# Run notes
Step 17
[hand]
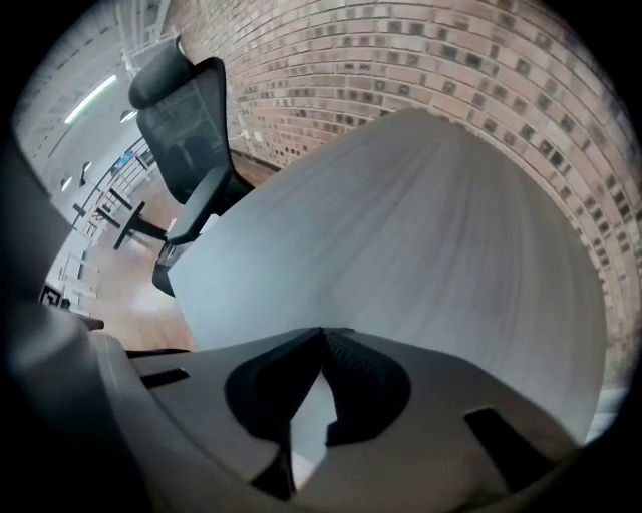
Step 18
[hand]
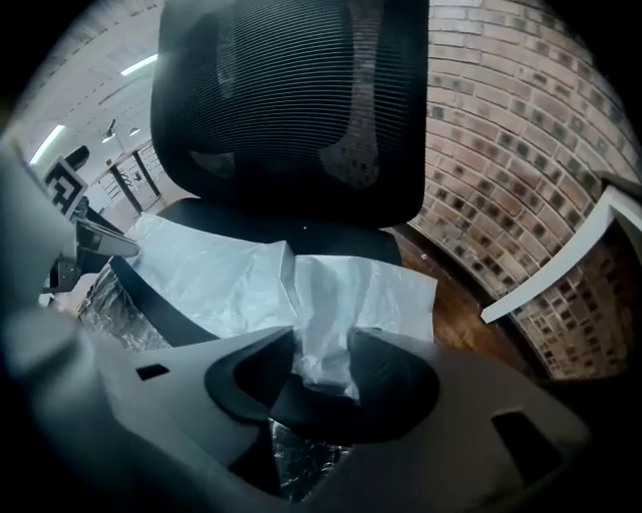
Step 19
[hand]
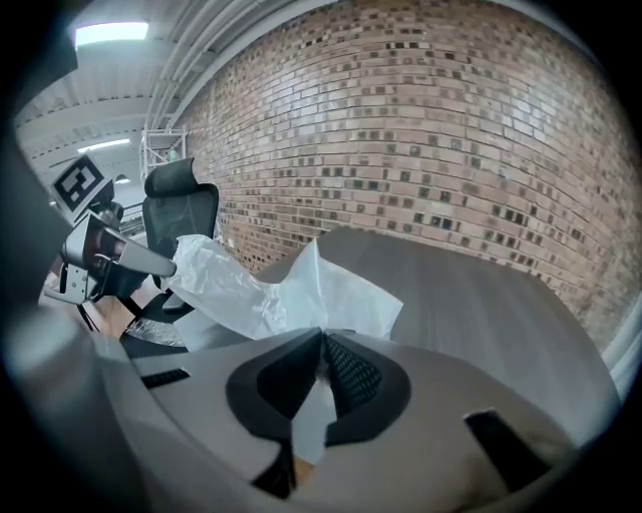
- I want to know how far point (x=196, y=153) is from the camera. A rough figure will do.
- 54 inches
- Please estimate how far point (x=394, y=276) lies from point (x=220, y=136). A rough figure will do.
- 70 inches
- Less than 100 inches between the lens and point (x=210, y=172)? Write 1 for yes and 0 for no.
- 1
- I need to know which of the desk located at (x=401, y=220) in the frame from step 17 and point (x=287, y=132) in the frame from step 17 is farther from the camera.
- point (x=287, y=132) in the frame from step 17
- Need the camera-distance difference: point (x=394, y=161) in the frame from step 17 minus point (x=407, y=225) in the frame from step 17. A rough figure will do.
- 2 inches
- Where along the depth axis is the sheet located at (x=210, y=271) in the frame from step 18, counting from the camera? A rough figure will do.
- 6 inches
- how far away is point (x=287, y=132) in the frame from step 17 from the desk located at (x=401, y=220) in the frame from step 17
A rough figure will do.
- 44 inches
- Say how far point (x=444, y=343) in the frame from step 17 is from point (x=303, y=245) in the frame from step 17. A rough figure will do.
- 5 inches
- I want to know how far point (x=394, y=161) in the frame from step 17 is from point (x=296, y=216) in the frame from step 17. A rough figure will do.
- 6 inches
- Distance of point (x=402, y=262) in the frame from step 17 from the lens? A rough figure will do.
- 4 inches
